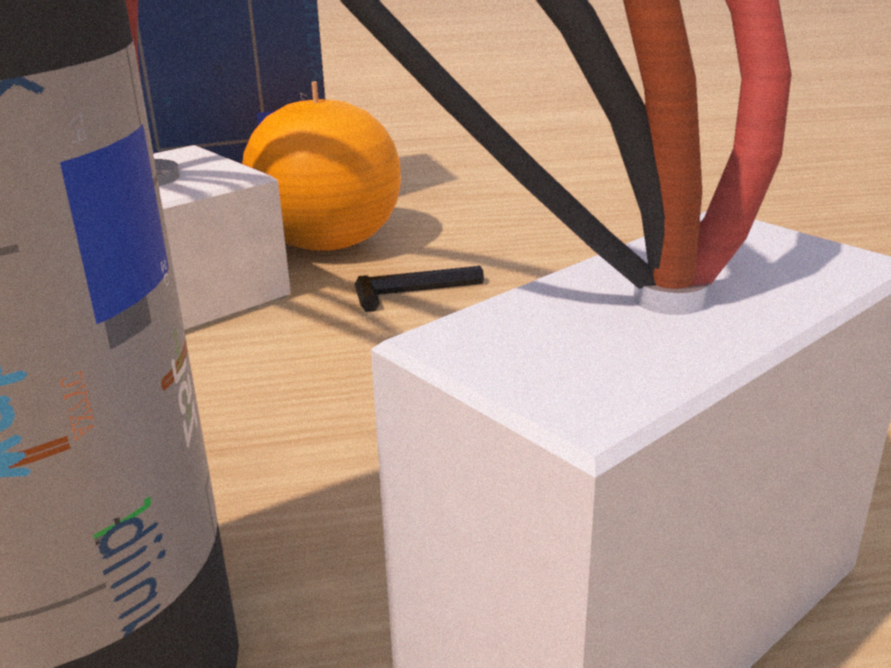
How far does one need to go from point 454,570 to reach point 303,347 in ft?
0.687

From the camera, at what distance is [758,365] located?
0.166 m

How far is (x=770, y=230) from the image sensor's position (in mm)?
226

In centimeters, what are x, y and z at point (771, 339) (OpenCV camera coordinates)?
(6.4, 0.1, 17.3)

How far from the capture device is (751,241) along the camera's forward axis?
0.720 ft

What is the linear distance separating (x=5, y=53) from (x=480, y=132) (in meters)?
0.080

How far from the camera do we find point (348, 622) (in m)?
0.235

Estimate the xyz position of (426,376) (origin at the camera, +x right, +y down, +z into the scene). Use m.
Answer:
(-0.004, 0.008, 0.166)

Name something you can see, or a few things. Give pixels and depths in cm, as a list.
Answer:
- hex key (413, 283): 42.1 cm

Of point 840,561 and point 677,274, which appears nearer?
point 677,274

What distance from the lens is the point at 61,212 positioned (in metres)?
0.144

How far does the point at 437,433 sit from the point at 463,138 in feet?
1.750

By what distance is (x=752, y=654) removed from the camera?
8.42 inches

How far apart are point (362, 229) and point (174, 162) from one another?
0.323 feet

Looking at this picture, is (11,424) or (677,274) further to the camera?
(677,274)

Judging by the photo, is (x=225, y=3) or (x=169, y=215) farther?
(x=225, y=3)

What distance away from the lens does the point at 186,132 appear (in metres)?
0.476

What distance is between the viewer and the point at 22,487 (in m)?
0.155
